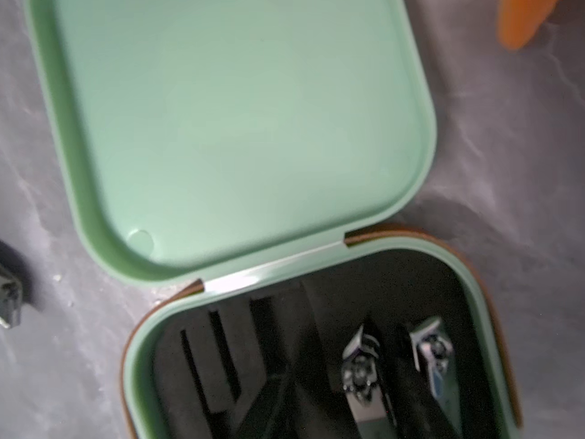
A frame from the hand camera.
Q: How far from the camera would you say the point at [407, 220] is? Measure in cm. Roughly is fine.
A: 10
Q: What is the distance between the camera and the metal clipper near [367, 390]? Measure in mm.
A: 92
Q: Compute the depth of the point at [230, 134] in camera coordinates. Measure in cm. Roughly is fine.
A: 10
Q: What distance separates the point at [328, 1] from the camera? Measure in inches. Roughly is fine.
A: 4
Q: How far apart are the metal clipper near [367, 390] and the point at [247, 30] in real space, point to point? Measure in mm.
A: 111
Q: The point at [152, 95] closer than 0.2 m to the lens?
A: yep
